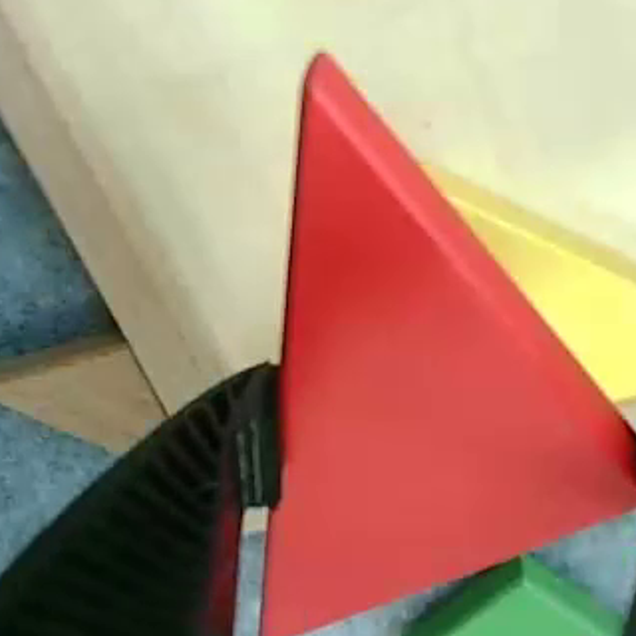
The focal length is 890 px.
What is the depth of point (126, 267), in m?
0.151
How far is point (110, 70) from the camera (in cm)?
14.0
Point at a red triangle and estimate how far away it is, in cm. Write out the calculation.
Location: (454, 442)
Endpoints: (282, 349), (585, 374)
Apparent span = √((585 - 282)² + (374 - 349)²) = 304 px
Real span ≈ 3.6 cm
Distance from the camera = focal length · real span / apparent span = 890 · 3.6 / 304 = 10.5 cm
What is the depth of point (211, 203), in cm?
15.0
